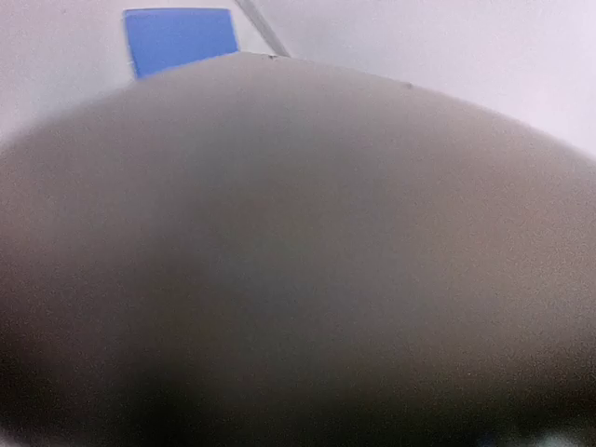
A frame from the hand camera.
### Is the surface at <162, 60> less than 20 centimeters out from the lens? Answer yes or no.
no

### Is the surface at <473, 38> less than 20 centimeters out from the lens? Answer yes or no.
no

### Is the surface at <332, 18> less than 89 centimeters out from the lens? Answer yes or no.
yes

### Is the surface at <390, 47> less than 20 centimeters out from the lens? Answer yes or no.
no

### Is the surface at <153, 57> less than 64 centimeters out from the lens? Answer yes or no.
yes

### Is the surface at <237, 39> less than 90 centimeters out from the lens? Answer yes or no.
yes

